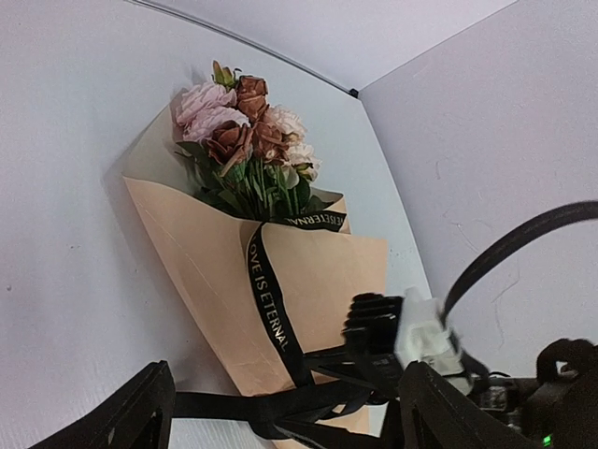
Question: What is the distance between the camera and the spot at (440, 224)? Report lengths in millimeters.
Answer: 720 mm.

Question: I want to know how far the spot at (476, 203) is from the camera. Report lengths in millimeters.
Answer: 662 mm.

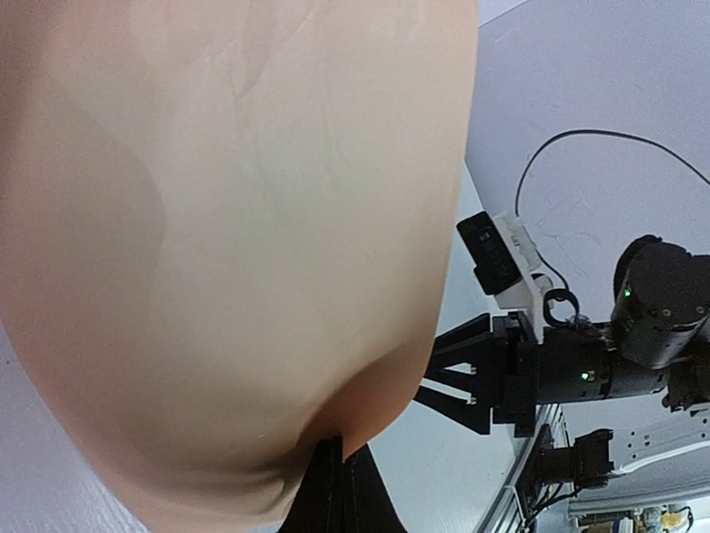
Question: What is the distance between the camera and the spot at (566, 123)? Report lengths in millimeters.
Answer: 585 mm.

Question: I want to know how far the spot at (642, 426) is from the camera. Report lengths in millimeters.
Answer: 405 mm.

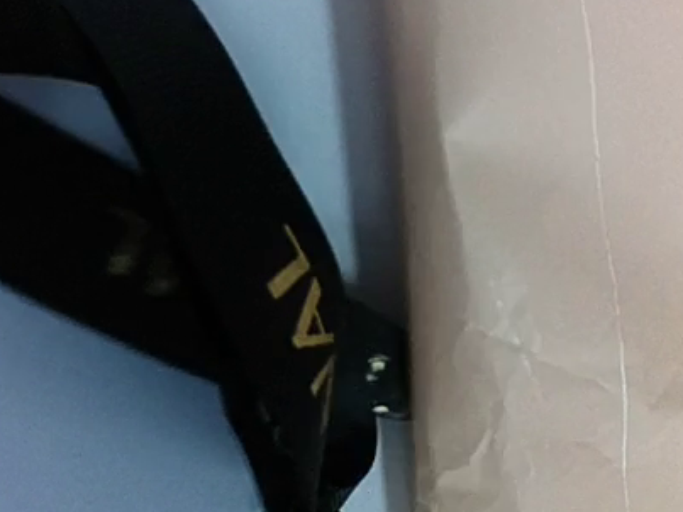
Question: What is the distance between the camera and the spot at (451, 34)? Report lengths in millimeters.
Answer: 97 mm.

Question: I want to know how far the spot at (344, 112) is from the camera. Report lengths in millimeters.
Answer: 92 mm.

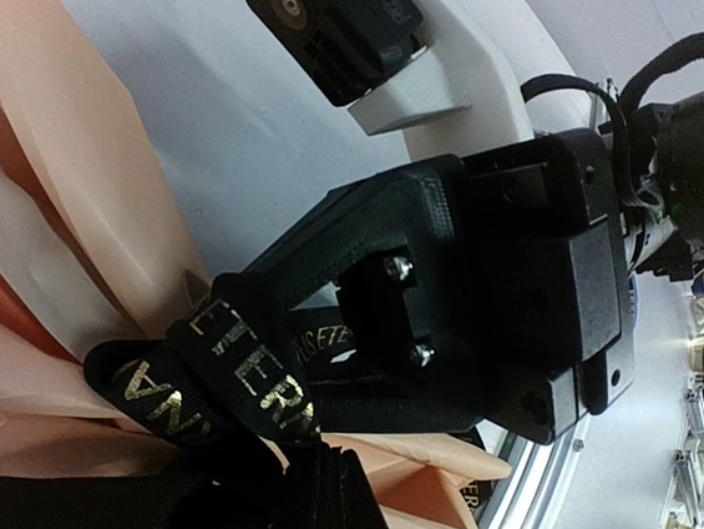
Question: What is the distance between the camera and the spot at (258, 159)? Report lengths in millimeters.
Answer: 195 mm.

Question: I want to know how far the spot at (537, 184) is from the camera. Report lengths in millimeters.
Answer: 81 mm.

